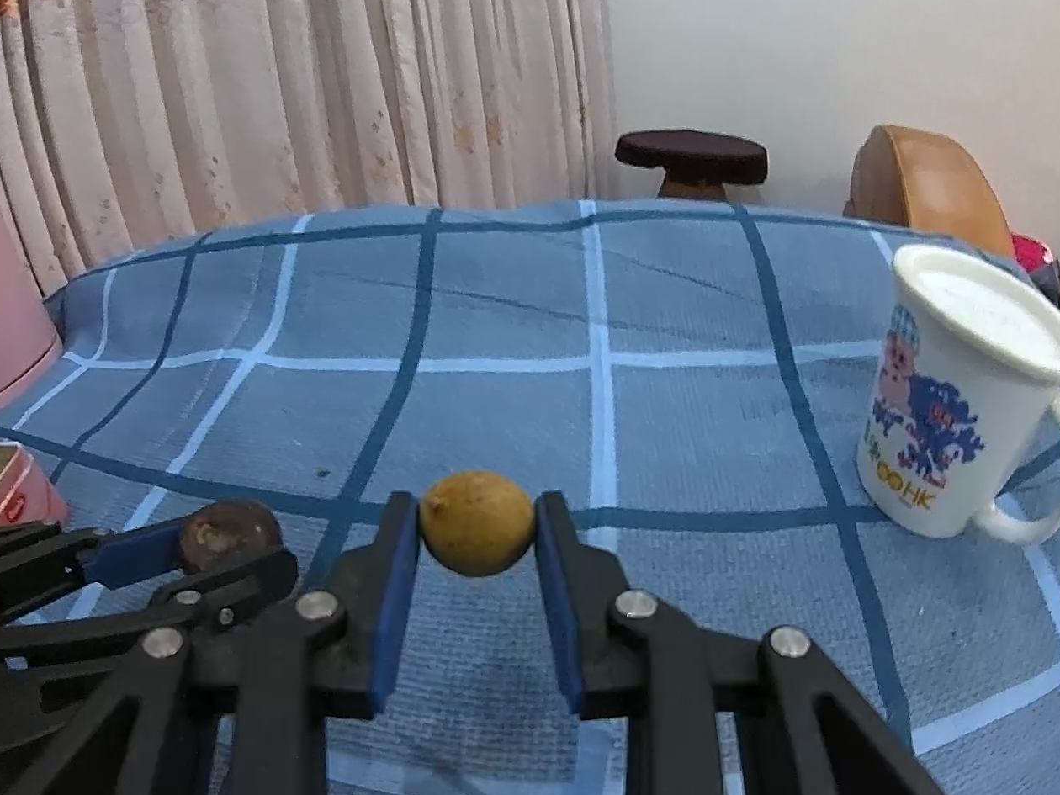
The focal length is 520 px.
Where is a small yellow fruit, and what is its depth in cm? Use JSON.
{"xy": [477, 522], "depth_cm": 10.6}
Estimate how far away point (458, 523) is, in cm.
10.6
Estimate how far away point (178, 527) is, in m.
0.158
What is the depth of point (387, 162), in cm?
131.0
